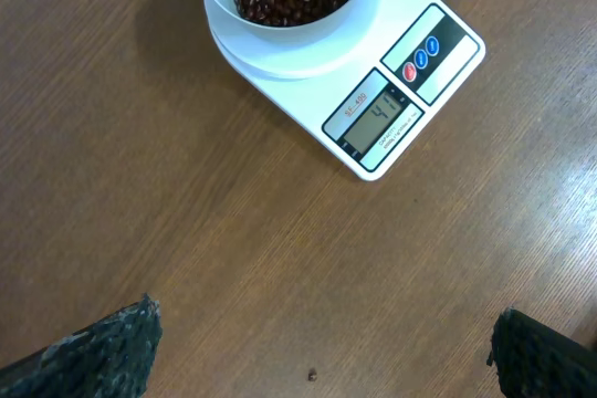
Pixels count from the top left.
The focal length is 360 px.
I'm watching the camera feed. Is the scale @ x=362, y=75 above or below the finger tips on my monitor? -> In the camera image, the scale @ x=362, y=75 is above the finger tips.
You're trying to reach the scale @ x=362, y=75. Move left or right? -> I'd say right.
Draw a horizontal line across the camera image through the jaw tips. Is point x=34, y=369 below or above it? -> Point x=34, y=369 appears below the jaw tips in the camera image.
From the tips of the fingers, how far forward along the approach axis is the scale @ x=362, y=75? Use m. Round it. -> 0.23 metres in the pointing direction.
